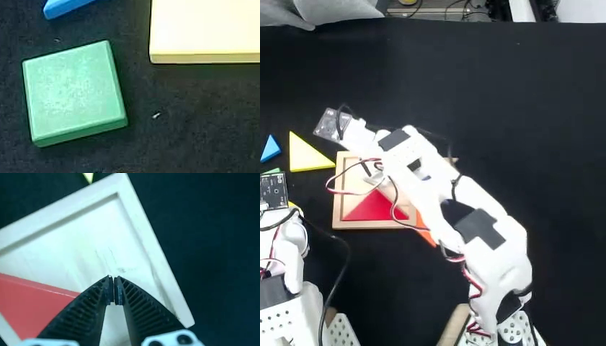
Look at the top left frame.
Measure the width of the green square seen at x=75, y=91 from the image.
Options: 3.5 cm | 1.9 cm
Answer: 3.5 cm
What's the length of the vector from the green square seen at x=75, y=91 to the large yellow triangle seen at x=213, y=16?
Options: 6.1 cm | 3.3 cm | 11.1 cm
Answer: 6.1 cm
